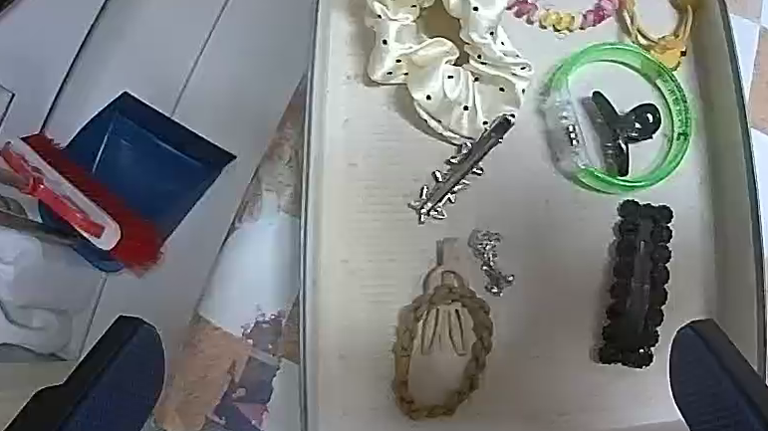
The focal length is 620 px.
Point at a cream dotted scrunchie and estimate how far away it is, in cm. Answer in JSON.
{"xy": [456, 98], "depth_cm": 28.8}
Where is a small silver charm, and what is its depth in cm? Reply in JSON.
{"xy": [484, 241], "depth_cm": 28.9}
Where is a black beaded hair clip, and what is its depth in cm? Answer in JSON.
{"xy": [639, 291], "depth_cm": 27.5}
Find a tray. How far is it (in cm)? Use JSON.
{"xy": [545, 403], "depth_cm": 26.9}
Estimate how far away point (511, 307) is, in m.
0.281
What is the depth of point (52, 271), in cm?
73.4
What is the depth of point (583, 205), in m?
0.293
